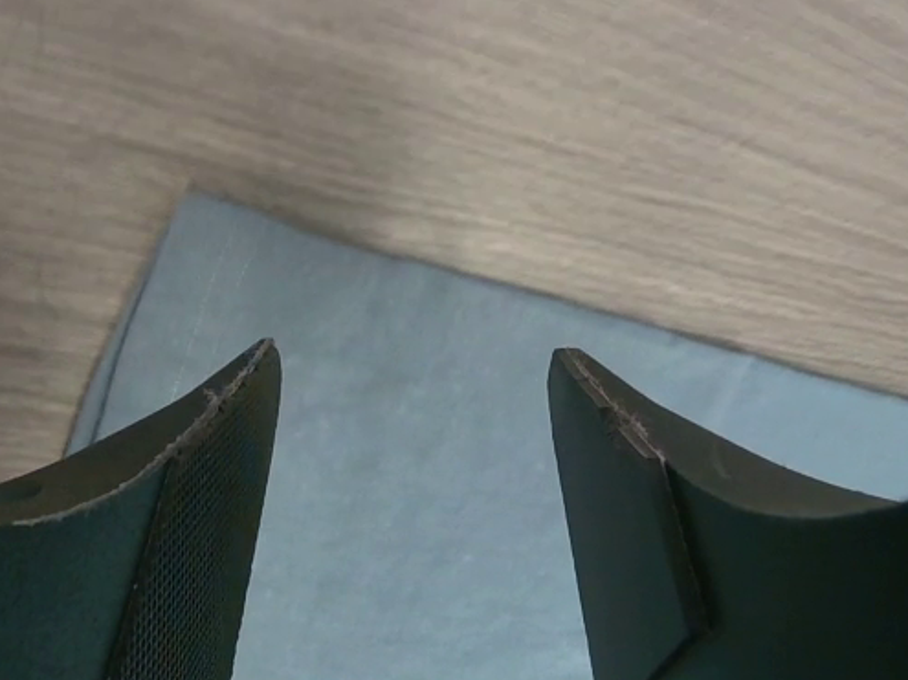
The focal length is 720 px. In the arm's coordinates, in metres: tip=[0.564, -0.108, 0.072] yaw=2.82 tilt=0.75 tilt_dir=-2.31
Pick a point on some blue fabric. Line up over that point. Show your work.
Blue fabric: at (411, 580)
Spot straight below the gripper: (356, 300)
Error right in the picture ≈ 0.018 m
Error up in the picture ≈ -0.092 m
Picture right, in the arm's axes = (cos(yaw), sin(yaw)) = (cos(2.82), sin(2.82)) = (-0.949, 0.316)
Picture up, in the arm's axes = (-sin(yaw), cos(yaw)) = (-0.316, -0.949)
Move = error right * picture right + error up * picture up = 0.018 * (-0.949, 0.316) + (-0.092) * (-0.316, -0.949) = (0.012, 0.093) m
New position = tip + move = (0.564, -0.108) + (0.012, 0.093) = (0.576, -0.015) m
Length of the move = sqrt(0.012^2 + 0.093^2) = 0.094 m
Already lined up (within 0.02 m)? 0.094 >= 0.02, so no
